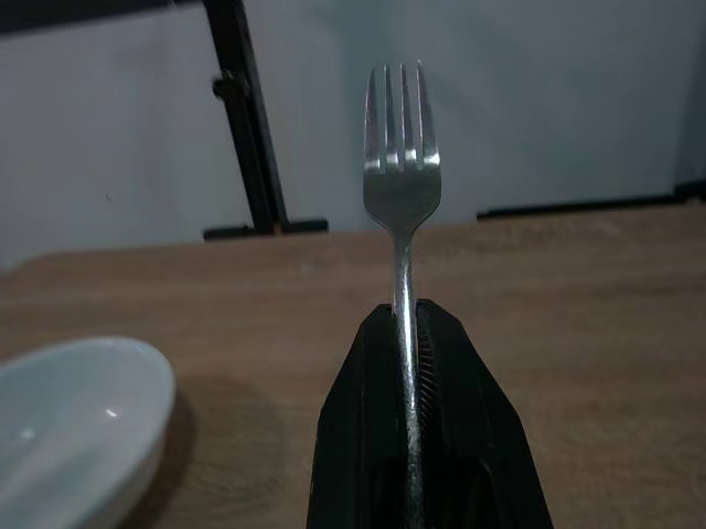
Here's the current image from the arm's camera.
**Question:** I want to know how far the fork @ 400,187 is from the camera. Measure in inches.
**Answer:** Looks like 4.8 in.

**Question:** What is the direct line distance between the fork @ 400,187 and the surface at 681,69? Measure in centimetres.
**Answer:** That's roughly 98.9 cm.

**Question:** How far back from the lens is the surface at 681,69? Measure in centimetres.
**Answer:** Maybe 83.5 cm.

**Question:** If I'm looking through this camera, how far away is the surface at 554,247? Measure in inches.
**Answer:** The depth is 15.2 in.

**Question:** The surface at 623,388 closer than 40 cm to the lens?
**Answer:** yes

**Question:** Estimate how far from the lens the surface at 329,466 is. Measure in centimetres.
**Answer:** Roughly 6.3 cm from the viewpoint.

